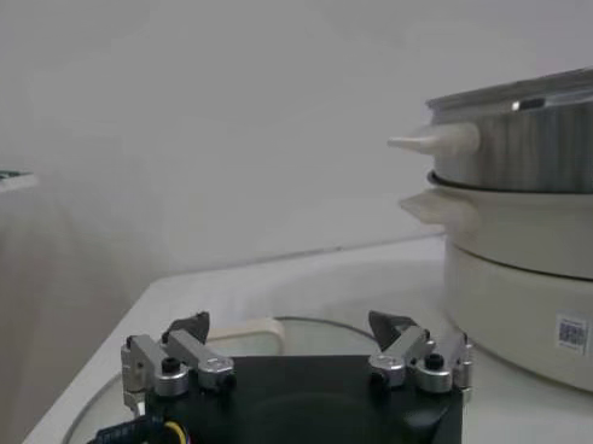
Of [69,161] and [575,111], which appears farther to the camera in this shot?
[69,161]

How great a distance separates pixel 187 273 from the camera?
0.687 meters

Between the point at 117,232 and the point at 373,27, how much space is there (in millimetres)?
537

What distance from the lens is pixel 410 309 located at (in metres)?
0.456

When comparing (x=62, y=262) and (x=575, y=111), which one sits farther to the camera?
(x=62, y=262)

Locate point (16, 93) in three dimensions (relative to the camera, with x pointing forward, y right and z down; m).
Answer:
(0.608, -0.454, -0.208)

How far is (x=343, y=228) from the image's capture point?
2.271 feet

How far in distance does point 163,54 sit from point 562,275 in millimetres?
594

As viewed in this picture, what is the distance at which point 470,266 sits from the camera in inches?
13.35

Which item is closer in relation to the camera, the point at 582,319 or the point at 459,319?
the point at 582,319

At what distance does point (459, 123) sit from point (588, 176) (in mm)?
94

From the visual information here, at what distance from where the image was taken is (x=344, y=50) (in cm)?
63.1

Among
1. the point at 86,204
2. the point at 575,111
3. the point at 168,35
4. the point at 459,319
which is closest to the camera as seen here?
the point at 575,111

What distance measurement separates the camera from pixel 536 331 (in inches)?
11.50

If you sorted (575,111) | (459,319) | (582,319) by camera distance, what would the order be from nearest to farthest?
(575,111) < (582,319) < (459,319)

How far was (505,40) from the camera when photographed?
64.3 centimetres

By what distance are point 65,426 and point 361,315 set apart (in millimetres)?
309

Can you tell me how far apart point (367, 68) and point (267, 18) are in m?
0.175

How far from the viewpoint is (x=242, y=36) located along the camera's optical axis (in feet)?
2.019

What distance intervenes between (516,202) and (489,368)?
14.2 cm

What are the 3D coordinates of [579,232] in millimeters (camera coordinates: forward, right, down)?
(258, 176, 6)

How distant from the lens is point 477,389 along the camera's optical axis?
0.309 m

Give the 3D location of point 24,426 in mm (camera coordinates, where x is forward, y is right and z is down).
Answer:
(731, -533, 401)
